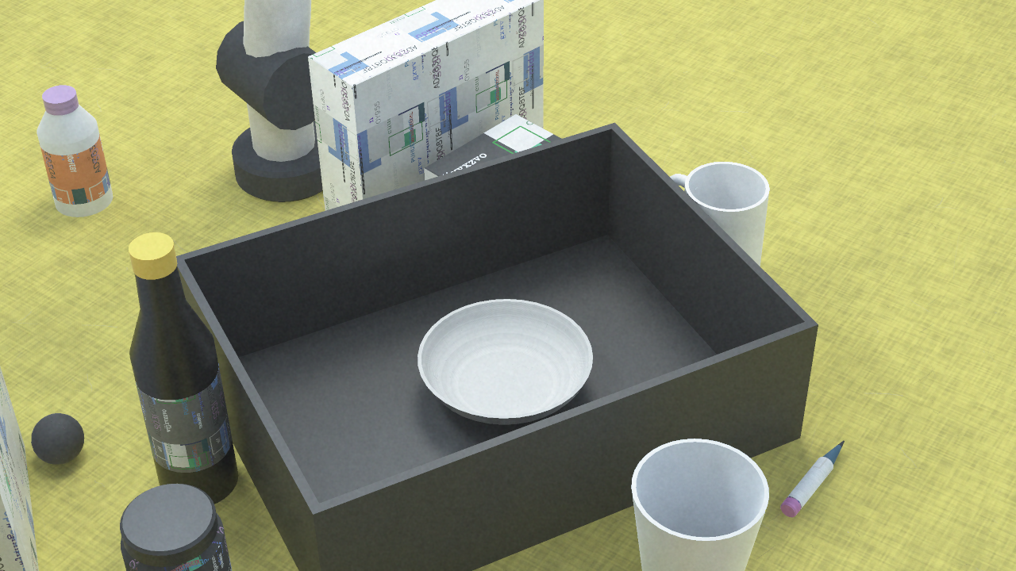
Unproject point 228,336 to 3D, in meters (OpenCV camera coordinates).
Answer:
(-0.231, 0.042, 1.270)

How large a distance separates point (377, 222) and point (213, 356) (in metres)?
0.228

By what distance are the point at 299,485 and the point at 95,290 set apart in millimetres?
430

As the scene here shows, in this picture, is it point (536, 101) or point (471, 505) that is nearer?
point (471, 505)

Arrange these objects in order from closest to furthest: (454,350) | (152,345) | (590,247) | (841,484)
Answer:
(152,345), (841,484), (454,350), (590,247)

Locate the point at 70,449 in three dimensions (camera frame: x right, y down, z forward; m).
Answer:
(-0.336, 0.126, 1.181)

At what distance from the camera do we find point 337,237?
1262mm

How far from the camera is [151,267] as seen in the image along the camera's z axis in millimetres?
1031

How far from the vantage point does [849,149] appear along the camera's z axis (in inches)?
59.58

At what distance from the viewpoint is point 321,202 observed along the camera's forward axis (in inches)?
57.36

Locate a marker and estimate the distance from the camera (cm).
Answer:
(810, 482), 116.0 cm

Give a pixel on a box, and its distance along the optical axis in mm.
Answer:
[422,90], 1355 mm

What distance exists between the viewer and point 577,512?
1.134 meters

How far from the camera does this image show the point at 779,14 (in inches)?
67.44

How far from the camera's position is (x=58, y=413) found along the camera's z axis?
1193 mm

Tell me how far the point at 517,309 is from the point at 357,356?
5.48 inches

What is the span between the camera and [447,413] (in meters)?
1.235

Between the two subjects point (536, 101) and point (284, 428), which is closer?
point (284, 428)

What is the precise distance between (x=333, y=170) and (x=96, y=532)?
40.5 centimetres
